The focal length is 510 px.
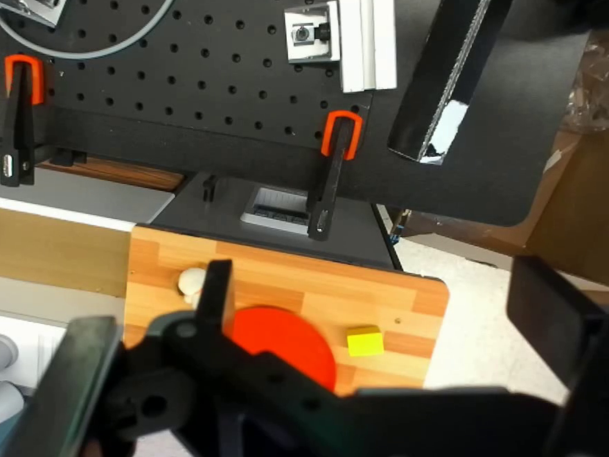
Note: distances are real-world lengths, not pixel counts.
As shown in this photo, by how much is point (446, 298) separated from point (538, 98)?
28.0cm

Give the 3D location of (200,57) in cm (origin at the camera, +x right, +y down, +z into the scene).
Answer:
(-8.3, -13.7, 40.3)

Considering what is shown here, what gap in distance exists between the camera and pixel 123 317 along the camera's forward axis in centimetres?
71.1

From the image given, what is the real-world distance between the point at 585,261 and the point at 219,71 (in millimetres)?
856

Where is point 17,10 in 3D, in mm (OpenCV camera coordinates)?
(-224, -170, 387)

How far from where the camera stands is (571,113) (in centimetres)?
96.5

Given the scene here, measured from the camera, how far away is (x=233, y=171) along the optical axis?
436mm

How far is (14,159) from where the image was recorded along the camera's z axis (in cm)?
40.9

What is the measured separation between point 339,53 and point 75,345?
332mm

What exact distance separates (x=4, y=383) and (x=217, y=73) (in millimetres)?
442

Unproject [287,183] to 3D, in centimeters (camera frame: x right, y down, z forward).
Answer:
(-1.5, -3.9, 43.7)

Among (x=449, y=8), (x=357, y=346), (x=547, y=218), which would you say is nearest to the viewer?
(x=449, y=8)

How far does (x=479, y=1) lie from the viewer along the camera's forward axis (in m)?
0.368

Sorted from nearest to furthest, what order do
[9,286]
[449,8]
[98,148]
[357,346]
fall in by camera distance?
[449,8] < [98,148] < [357,346] < [9,286]

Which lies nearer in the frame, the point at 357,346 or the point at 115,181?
the point at 357,346

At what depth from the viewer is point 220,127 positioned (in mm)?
420

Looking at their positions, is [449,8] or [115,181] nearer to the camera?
[449,8]

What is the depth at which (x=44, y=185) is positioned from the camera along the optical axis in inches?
27.43

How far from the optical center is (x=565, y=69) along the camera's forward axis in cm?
40.8

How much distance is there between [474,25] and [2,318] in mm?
669

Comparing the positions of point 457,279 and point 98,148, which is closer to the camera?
point 98,148

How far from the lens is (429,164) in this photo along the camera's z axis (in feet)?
1.426

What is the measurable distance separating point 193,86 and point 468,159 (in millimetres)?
236
